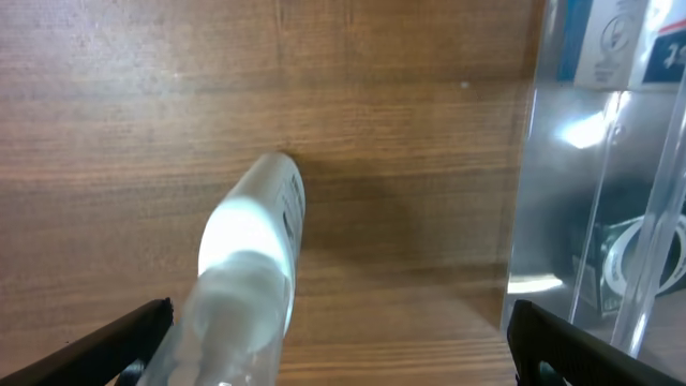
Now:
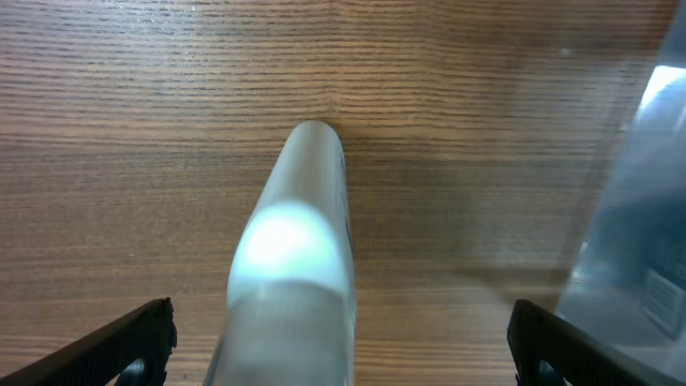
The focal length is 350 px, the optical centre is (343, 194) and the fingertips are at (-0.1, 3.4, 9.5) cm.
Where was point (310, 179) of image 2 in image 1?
[259, 185]
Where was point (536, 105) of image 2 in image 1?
[450, 127]
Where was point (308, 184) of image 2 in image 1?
[256, 188]
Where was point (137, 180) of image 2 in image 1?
[134, 213]
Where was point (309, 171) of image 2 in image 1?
[260, 180]
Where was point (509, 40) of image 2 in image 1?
[419, 80]
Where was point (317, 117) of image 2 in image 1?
[277, 150]
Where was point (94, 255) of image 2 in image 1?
[98, 281]
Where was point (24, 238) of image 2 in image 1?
[37, 270]
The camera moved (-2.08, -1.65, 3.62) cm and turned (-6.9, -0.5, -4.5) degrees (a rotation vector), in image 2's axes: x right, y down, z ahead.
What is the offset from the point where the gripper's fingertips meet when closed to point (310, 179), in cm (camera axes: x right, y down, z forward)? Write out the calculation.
Same point in image 1: (259, 185)
Lens distortion: small
Without the rotation = (259, 185) rotated by (6.9, 0.5, 4.5) degrees = (264, 136)
Disparity in x = 264 − 310 = -46 px
Pixels from centre = 264 − 343 = -79 px
Depth = (focal length × move right − pixels from centre × move ahead) ÷ disparity = (350 × (-2.08) − (-79) × 3.62) ÷ (-46) = (-728 − (-285.98)) ÷ (-46) = -442.02 ÷ (-46) = 9.6 cm
Right of the camera = (x − centre x) × depth ÷ focal length = (310 − 343) × 9.6 ÷ 350 = -0.9 cm
Down from the camera = (y − centre y) × depth ÷ focal length = (179 − 194) × 9.6 ÷ 350 = -0.4 cm
Offset = (right, down, depth) − fingertips = (-0.9, -0.4, 9.6) − (-0.1, 3.4, 9.5) = (-0.8, -3.8, 0.1) cm
Between the fingers? no
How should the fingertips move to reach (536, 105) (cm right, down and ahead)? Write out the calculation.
Same point in image 1: (450, 127)
Lens distortion: small
Without the rotation = (450, 127) rotated by (6.9, 0.5, 4.5) degrees = (463, 91)
Disparity in x = 463 − 536 = -73 px
Pixels from centre = 463 − 343 = 120 px
Depth = (focal length × move right − pixels from centre × move ahead) ÷ disparity = (350 × (-2.08) − 120 × 3.62) ÷ (-73) = (-728 − 434.4) ÷ (-73) = -1162.4 ÷ (-73) = 15.9 cm
Right of the camera = (x − centre x) × depth ÷ focal length = (536 − 343) × 15.9 ÷ 350 = 8.8 cm
Down from the camera = (y − centre y) × depth ÷ focal length = (105 − 194) × 15.9 ÷ 350 = -4.0 cm
Offset = (right, down, depth) − fingertips = (8.8, -4.0, 15.9) − (-0.1, 3.4, 9.5) = (8.9, -7.4, 6.4) cm
Between the fingers? no
